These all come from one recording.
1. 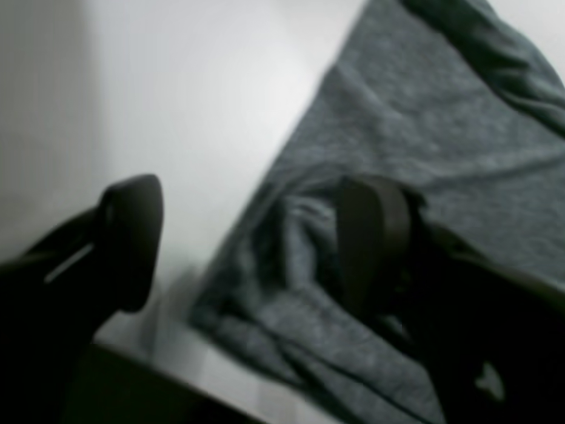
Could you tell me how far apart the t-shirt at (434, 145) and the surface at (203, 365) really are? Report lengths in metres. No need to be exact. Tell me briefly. I'd say 0.19m.
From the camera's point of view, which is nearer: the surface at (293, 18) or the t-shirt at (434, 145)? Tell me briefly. The surface at (293, 18) is closer.
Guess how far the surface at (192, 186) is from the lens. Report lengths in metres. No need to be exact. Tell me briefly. Close to 0.17m.
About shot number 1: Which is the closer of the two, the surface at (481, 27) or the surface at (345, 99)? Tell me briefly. The surface at (345, 99) is the nearer one.
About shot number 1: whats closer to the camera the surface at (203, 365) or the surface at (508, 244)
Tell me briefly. Going with the surface at (203, 365).
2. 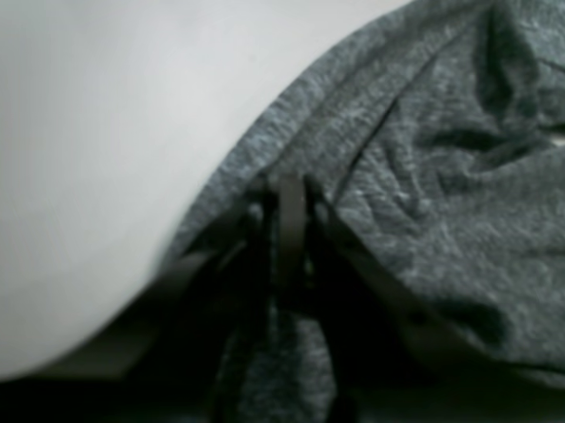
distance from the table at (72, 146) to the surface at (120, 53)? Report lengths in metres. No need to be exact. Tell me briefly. They're about 0.04m apart.
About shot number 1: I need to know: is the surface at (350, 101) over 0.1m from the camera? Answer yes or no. yes
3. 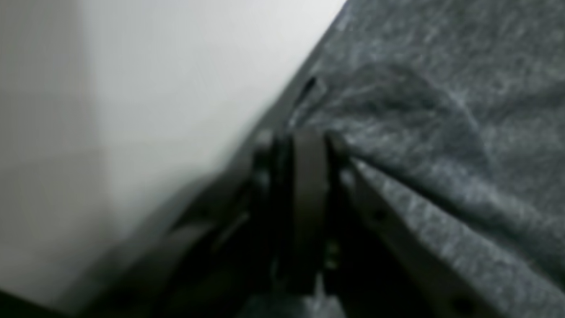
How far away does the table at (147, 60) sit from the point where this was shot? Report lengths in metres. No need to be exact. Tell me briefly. It's about 0.13m away.
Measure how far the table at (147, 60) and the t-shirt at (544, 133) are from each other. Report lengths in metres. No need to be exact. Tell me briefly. That's roughly 0.17m.
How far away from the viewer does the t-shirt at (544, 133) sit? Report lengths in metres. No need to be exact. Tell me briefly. That's 0.18m.
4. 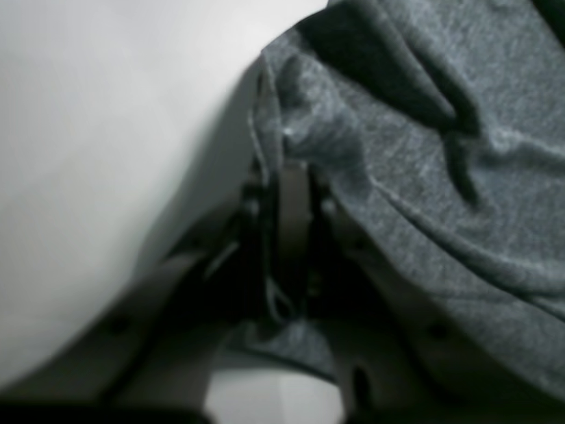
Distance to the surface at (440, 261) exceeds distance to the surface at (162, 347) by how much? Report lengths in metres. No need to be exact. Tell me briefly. 0.13m.
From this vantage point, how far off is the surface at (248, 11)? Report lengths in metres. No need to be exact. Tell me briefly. Roughly 0.18m from the viewpoint.
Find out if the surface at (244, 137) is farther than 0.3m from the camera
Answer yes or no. no
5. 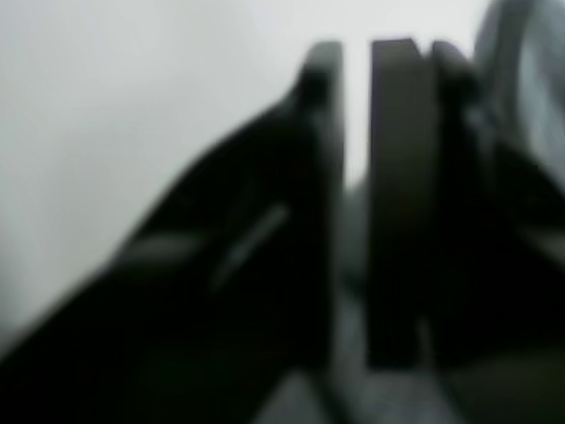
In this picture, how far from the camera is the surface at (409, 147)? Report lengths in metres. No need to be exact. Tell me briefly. 0.10m, roughly.
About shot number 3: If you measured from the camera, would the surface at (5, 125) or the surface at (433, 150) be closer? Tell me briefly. The surface at (5, 125) is closest.
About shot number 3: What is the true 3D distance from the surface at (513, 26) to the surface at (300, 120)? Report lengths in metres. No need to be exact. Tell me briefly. That's roughly 0.11m.
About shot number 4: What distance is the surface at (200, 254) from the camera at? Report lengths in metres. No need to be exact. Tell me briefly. Approximately 0.08m.
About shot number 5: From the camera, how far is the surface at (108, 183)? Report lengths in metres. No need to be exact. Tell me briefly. Roughly 0.22m.
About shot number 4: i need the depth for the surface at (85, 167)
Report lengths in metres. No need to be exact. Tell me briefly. Looks like 0.15m.
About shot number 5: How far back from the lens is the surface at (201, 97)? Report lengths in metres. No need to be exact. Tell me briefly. Maybe 0.23m.
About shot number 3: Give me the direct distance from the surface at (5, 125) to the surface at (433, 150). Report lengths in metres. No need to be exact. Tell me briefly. I get 0.14m.
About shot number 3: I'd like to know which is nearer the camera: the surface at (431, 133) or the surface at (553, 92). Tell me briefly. I'd say the surface at (431, 133).
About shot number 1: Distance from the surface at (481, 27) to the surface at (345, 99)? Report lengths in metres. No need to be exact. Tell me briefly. I get 0.13m.
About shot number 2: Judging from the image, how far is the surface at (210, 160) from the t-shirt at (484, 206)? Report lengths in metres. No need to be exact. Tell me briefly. My estimate is 0.11m.
